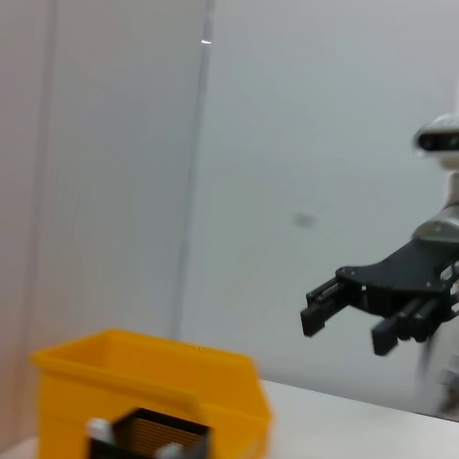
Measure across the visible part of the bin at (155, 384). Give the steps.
Real size ≈ 23.3 cm
Edges: (38, 395), (265, 395)
Apparent size = 265 − 38 = 227 px
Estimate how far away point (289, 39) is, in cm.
93.3
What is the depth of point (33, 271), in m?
0.627
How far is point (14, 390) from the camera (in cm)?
63.0
